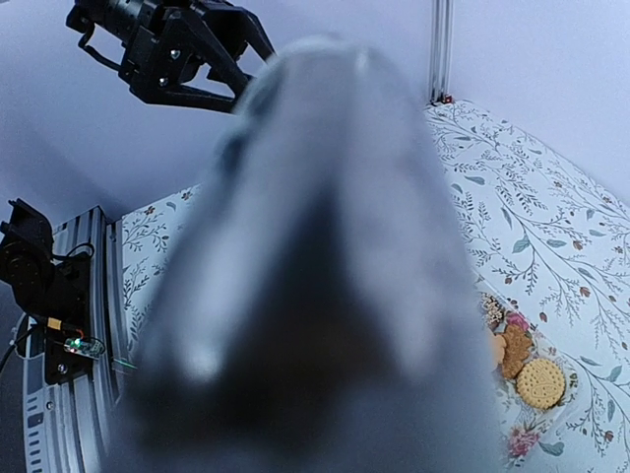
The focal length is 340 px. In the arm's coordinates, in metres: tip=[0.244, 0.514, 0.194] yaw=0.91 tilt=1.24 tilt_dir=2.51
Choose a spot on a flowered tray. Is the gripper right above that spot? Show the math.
Flowered tray: pixel (526, 424)
Where the gripper would land: (342, 467)
Gap right in the image ≈ 0.159 m
Gap up in the image ≈ 0.009 m
Image right, in the arm's axes = (cos(yaw), sin(yaw)) = (cos(0.91), sin(0.91)) = (0.614, 0.790)
Image up, in the arm's axes = (-sin(yaw), cos(yaw)) = (-0.790, 0.614)
Move = gap right × image right + gap up × image up = 0.159 × (0.614, 0.790) + 0.009 × (-0.790, 0.614) = (0.091, 0.131) m
New position = tip + move = (0.244, 0.514) + (0.091, 0.131) = (0.335, 0.645) m
Distance to move = √(0.091² + 0.131²) = 0.160 m
Lined up (within 0.02 m)? 0.160 ≥ 0.02, so no
